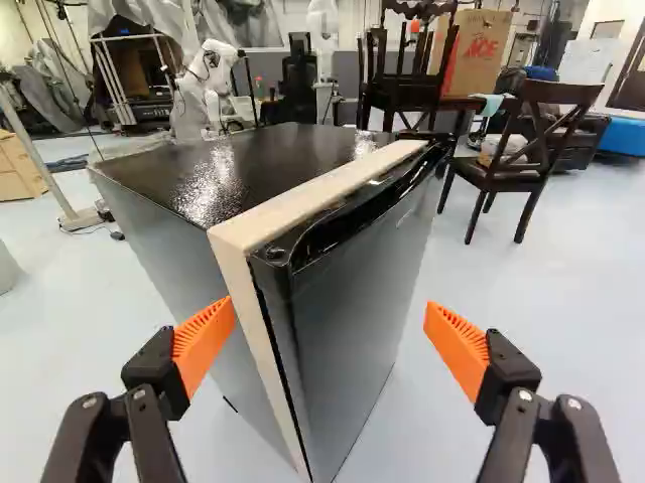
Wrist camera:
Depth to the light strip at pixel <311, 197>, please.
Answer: 24.8 centimeters.
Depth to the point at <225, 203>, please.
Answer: 24.3 centimeters.
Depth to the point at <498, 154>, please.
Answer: 128.5 centimeters.
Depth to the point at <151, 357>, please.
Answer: 11.5 centimeters.
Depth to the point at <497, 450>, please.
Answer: 8.3 centimeters.
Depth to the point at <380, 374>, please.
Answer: 66.9 centimeters.
